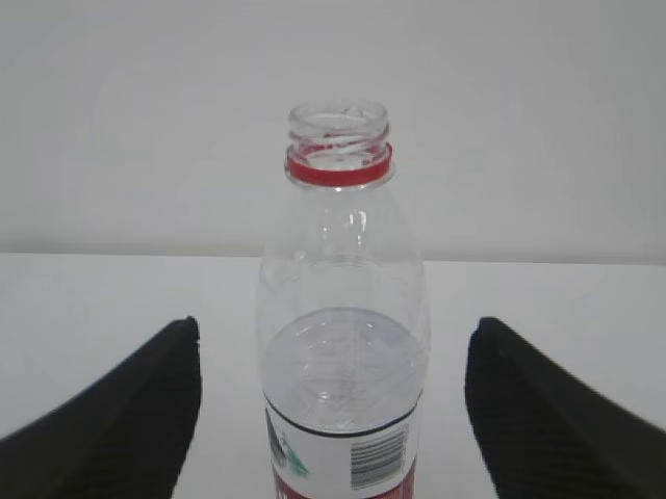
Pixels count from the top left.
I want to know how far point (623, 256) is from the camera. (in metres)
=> 0.470 m
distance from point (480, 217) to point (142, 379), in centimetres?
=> 40.7 cm
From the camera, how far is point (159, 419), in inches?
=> 3.6 in
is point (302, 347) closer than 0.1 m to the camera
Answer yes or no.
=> no
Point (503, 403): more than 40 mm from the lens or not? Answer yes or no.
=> yes
